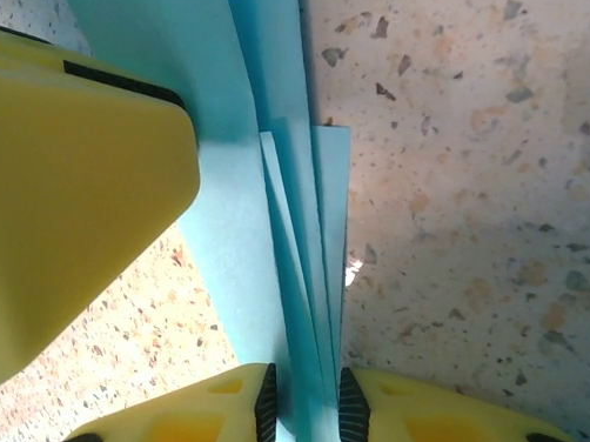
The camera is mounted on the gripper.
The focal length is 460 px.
Operator: What distance is point (189, 163) from the camera at? [inches] Roughly is fine. Don't use digits.
Robot: three inches
Operator: What distance is point (207, 374) from the camera at? [inches] Roughly is fine. Don't use digits.
Robot: five inches
Operator: What distance is point (410, 229) from the camera at? [inches] Roughly is fine. Don't use digits.
Robot: three inches
Operator: What distance is point (313, 206) from the camera at? [inches] Roughly is fine. Don't use digits.
Robot: three inches
Operator: What distance is point (109, 353) from the camera at? [inches] Roughly is fine. Don't use digits.
Robot: six inches
Operator: Less than 5.7 inches from the camera: is that where point (138, 180) is?
Robot: yes
